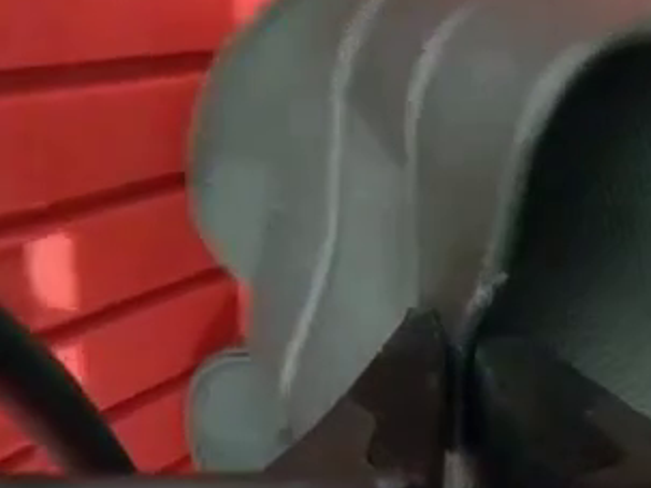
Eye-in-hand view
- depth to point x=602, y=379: 13.4 centimeters
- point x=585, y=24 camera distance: 9.6 centimeters
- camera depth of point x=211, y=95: 17.7 centimeters
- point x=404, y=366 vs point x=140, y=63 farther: point x=140, y=63
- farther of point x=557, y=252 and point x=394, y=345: point x=557, y=252
